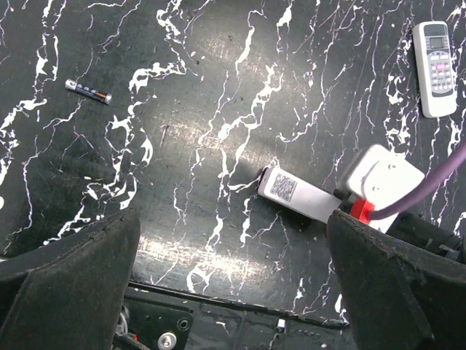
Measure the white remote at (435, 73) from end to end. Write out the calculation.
Actual size ≈ 13.3 cm
Endpoints: (428, 22), (441, 116)
Apparent size = √((441 − 428)² + (116 − 22)²) = 95 px
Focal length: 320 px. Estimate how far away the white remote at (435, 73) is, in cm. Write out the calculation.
Depth = focal length × actual size ÷ apparent size = 320 × 13.3 ÷ 95 = 44.8 cm
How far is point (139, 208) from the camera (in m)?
0.334
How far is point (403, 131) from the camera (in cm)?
44.9
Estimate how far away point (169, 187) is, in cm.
34.3
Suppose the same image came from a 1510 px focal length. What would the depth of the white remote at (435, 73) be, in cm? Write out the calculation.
Depth = focal length × actual size ÷ apparent size = 1510 × 13.3 ÷ 95 = 211.4 cm
